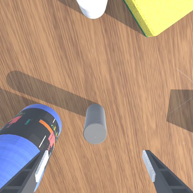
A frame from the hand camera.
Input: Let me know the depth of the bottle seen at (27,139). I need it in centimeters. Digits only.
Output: 15.8
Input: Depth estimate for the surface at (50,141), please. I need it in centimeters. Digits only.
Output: 18.9
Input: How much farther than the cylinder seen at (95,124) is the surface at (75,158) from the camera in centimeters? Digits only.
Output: 8.0
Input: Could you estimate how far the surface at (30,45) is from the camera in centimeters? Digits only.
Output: 21.3
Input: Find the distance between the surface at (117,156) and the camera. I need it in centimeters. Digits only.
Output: 25.5
